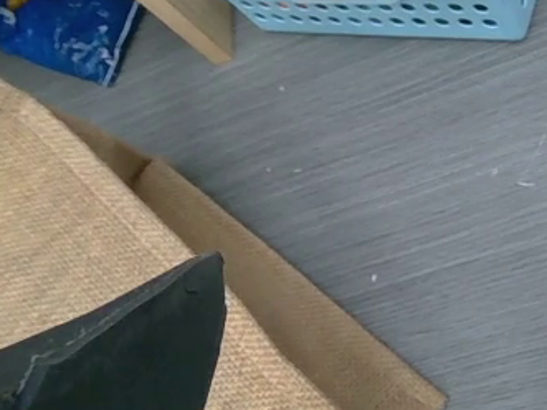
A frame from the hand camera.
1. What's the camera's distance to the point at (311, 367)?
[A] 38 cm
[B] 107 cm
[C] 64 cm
[A]
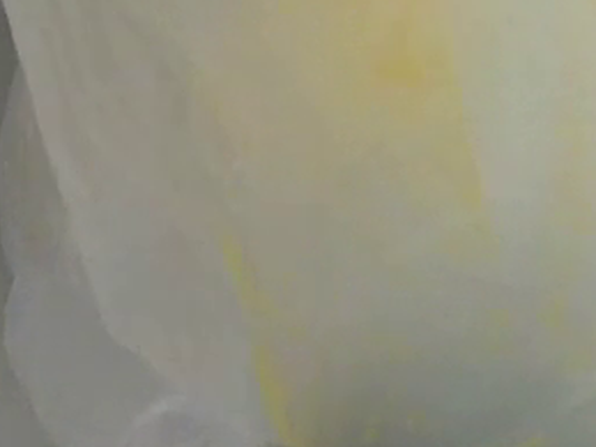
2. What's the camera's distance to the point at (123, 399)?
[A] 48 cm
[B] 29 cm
[A]
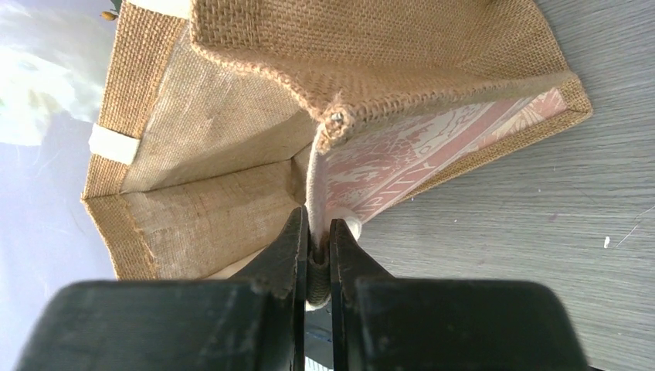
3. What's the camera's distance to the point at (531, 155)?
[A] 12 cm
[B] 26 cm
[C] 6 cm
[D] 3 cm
[B]
